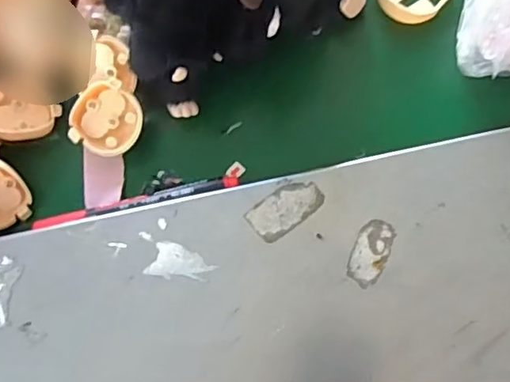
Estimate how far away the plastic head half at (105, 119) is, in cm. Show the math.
Endpoints: (74, 103), (138, 138)
Physical size: about 5.2 cm
Size in the image = sqrt((138 - 74)^2 + (138 - 103)^2) = 73 px
Focal length: about 530 px
Distance from the camera = focal length * physical size / size in the image = 530 * 5.2 / 73 = 37.8 cm
